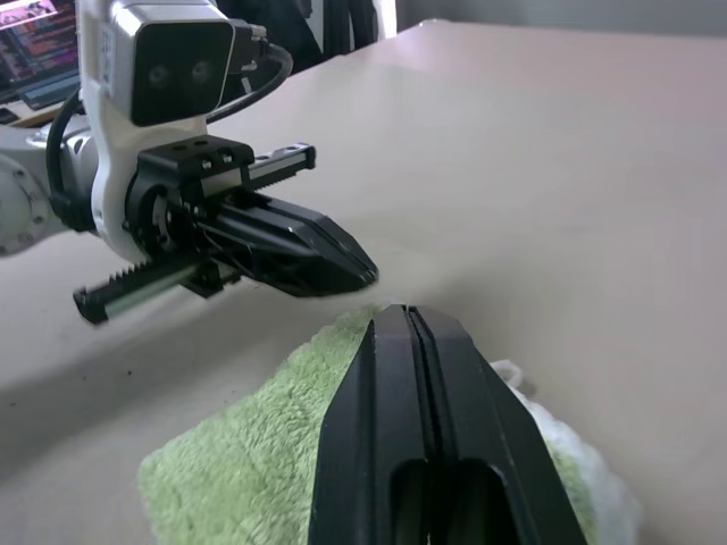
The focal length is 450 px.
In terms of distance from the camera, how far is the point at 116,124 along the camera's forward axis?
17.6cm

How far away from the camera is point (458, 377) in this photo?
69 mm

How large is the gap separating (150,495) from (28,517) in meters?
0.093

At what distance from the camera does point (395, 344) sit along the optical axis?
7.6 cm

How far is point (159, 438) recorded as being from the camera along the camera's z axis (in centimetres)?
21.5

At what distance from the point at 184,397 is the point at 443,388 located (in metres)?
0.201

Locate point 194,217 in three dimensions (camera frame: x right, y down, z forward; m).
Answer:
(-0.064, -0.022, 0.174)

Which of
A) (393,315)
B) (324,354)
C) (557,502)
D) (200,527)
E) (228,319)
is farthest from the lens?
(228,319)

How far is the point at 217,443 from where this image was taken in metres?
0.164

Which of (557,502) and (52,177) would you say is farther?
(52,177)

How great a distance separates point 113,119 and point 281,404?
0.426 ft

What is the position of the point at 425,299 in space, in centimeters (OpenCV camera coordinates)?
(3.7, 1.4, 24.5)

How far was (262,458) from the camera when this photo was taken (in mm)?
152

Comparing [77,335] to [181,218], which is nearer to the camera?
[181,218]

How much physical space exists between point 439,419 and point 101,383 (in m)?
0.250

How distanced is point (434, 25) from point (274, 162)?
28.26 inches

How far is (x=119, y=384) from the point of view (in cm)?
24.9

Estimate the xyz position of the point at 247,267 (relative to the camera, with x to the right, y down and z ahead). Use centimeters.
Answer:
(-4.1, -0.2, 16.8)

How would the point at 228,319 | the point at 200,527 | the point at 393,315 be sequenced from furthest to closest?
the point at 228,319, the point at 200,527, the point at 393,315

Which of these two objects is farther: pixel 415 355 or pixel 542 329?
pixel 542 329

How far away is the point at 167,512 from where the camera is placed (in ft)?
0.481

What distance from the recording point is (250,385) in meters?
0.228

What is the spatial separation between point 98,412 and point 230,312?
8.7 centimetres
